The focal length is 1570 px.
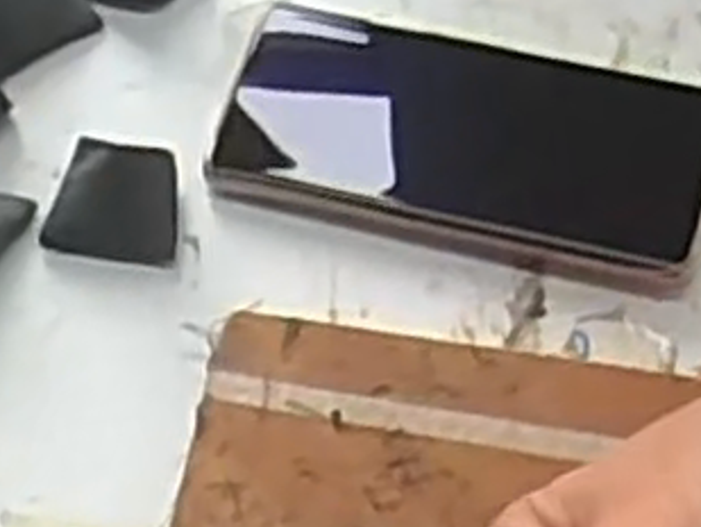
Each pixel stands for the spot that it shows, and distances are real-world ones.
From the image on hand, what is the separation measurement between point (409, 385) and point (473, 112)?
0.101 meters

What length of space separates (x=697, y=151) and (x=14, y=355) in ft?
0.746

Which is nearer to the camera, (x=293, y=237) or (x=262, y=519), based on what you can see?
(x=262, y=519)

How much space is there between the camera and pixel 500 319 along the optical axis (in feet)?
1.619

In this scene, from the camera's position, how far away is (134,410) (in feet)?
1.597

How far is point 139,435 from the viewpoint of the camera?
48.3 cm

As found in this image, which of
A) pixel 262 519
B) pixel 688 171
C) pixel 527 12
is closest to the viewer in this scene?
pixel 262 519

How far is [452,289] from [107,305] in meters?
0.111

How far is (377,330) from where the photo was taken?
489mm

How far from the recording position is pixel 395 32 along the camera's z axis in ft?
1.769

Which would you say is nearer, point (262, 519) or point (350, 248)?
point (262, 519)

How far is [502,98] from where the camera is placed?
0.521 meters

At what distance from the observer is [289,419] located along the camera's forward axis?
1.535 feet

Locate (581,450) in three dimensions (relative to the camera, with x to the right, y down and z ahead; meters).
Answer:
(0.068, 0.055, 0.456)

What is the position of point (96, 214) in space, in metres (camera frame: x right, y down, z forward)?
(-0.082, -0.016, 0.508)

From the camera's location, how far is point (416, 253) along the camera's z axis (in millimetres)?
504

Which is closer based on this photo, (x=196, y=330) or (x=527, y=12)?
(x=196, y=330)

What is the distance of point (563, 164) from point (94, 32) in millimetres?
175

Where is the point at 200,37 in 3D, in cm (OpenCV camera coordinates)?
(-5.3, -8.0, 55.4)

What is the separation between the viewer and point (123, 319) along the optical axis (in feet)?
1.646

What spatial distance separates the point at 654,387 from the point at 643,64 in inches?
4.95

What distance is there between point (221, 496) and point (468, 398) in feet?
0.259

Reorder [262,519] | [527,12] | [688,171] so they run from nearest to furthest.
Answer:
[262,519] → [688,171] → [527,12]
